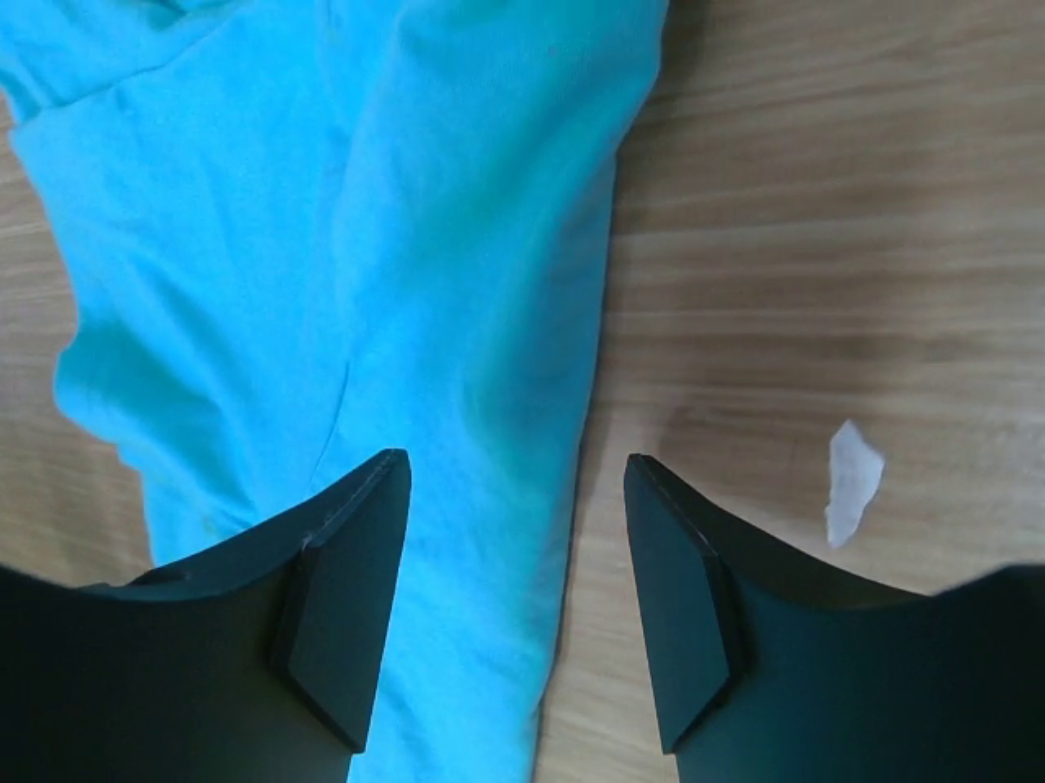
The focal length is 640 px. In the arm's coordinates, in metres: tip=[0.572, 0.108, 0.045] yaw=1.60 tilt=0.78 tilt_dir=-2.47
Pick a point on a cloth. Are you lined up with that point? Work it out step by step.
Cloth: pixel (422, 131)
Where the gripper would land if lowered vertically: (540, 451)
Gap right in the image ≈ -0.020 m
Gap up in the image ≈ 0.075 m
Image right, in the arm's axes = (cos(yaw), sin(yaw)) = (cos(1.60), sin(1.60)) = (-0.029, 1.000)
Image up, in the arm's axes = (-sin(yaw), cos(yaw)) = (-1.000, -0.029)
Move = gap right · image right + gap up · image up = -0.020 · (-0.029, 1.000) + 0.075 · (-1.000, -0.029) = (-0.074, -0.022) m
Goal = tip + move = (0.572, 0.108) + (-0.074, -0.022) = (0.498, 0.086) m
Length of the move = √((-0.074)² + (-0.022)²) = 0.077 m
Lined up (within 0.02 m)? 0.077 ≥ 0.02, so no
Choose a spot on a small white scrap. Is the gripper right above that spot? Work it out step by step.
Small white scrap: pixel (858, 465)
Where the gripper would land if lowered vertically: (540, 451)
Gap right in the image ≈ 0.069 m
Gap up in the image ≈ 0.007 m (measured in the arm's xy plane; from this camera angle, the point appears below the landing spot)
Image right, in the arm's axes = (cos(yaw), sin(yaw)) = (cos(1.60), sin(1.60)) = (-0.029, 1.000)
Image up, in the arm's axes = (-sin(yaw), cos(yaw)) = (-1.000, -0.029)
Move = gap right · image right + gap up · image up = 0.069 · (-0.029, 1.000) + 0.007 · (-1.000, -0.029) = (-0.009, 0.069) m
Goal = tip + move = (0.572, 0.108) + (-0.009, 0.069) = (0.563, 0.177) m
Length of the move = √((-0.009)² + 0.069²) = 0.070 m
Lined up (within 0.02 m)? 0.070 ≥ 0.02, so no
